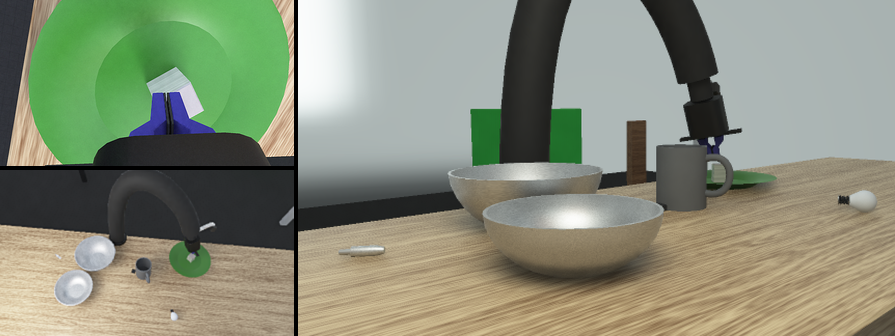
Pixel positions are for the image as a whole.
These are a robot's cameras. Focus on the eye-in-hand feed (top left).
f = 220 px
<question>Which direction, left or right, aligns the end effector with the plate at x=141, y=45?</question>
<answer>left</answer>
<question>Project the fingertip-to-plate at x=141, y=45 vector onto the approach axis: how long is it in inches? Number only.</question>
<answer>1.8</answer>
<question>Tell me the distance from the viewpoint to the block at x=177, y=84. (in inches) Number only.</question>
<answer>5.8</answer>
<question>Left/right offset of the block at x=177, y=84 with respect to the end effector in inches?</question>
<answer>0.4 right</answer>
